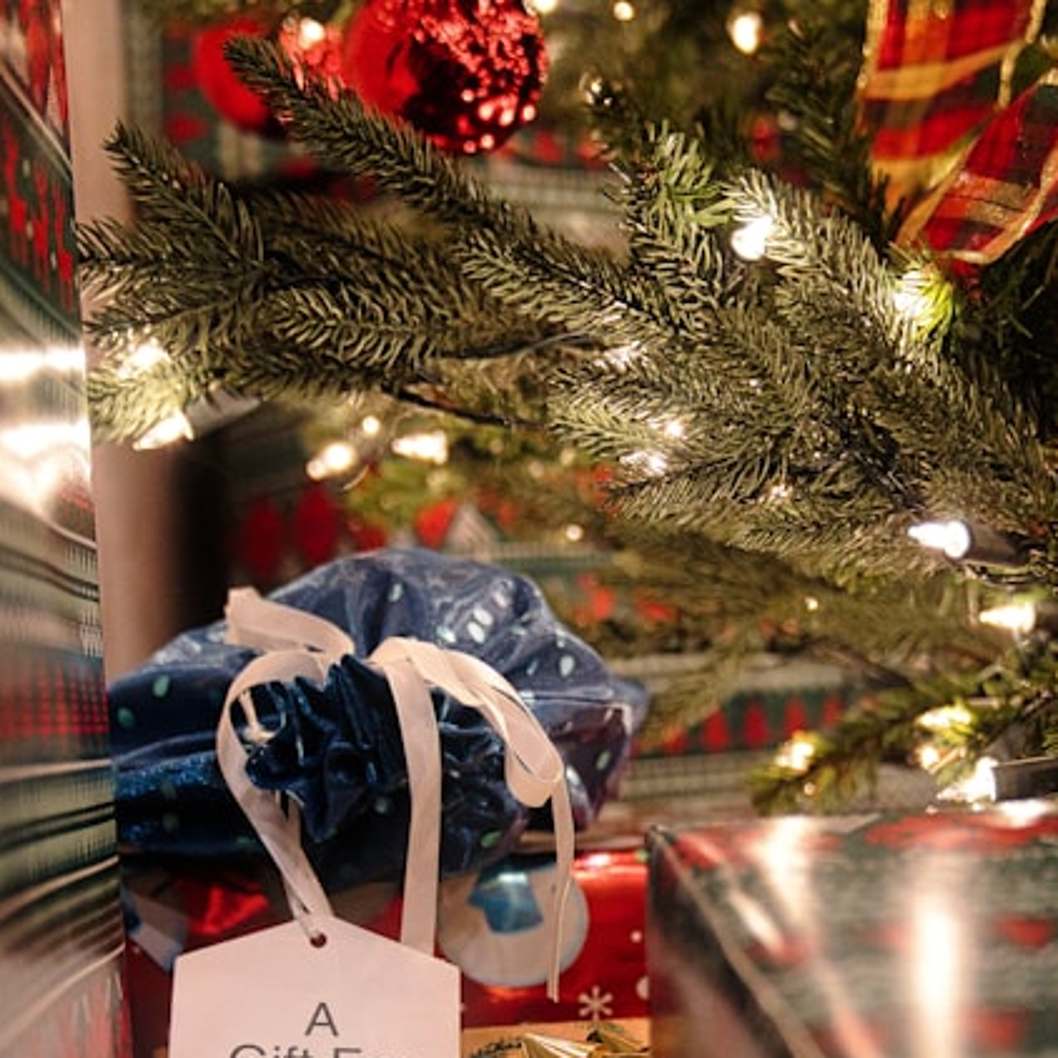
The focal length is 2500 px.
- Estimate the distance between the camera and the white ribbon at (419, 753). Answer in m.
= 0.704
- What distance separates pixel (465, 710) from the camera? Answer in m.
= 0.774
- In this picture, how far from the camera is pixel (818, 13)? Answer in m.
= 0.651
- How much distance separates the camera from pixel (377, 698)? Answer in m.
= 0.735
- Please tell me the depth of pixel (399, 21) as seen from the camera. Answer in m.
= 0.760
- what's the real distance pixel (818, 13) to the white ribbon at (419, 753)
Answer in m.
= 0.226
